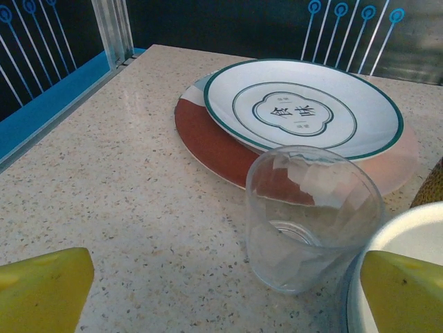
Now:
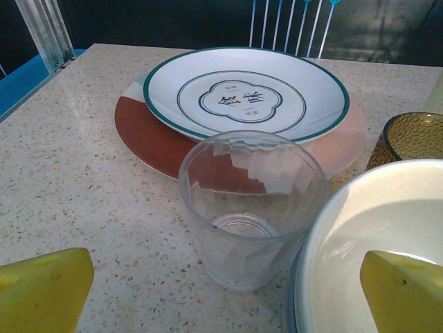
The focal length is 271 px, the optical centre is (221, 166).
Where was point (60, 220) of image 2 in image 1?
[122, 206]
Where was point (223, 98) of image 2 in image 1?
[275, 108]
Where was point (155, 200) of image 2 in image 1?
[206, 199]
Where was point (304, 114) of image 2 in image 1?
[355, 133]
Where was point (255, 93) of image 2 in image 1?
[307, 107]
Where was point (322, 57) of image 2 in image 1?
[374, 74]
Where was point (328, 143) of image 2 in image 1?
[377, 163]
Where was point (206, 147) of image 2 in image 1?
[269, 158]
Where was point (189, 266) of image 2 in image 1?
[236, 263]
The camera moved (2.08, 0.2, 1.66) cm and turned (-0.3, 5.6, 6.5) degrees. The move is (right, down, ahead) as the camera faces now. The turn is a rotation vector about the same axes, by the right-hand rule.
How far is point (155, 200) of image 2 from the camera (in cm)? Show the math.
Match in image 1: (206, 199)
Lens distortion: small
With the camera's turn undone = (206, 199) rotated by (0.3, -5.6, -6.5) degrees = (183, 201)
Disparity in x = 183 - 155 = 28 px
Pixels from centre = 183 - 221 = -38 px
Depth = (focal length * move right - pixels from centre * move ahead) / disparity = (271 * 2.08 - (-38) * 1.66) / 28 = (563.68 - (-63.08)) / 28 = 626.76 / 28 = 22.4 cm
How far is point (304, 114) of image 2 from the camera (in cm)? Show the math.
Match in image 1: (355, 133)
Lens distortion: small
With the camera's turn undone = (355, 133) rotated by (0.3, -5.6, -6.5) degrees = (319, 120)
Disparity in x = 319 - 304 = 15 px
Pixels from centre = 319 - 221 = 98 px
Depth = (focal length * move right - pixels from centre * move ahead) / disparity = (271 * 2.08 - 98 * 1.66) / 15 = (563.68 - 162.68) / 15 = 401 / 15 = 26.7 cm
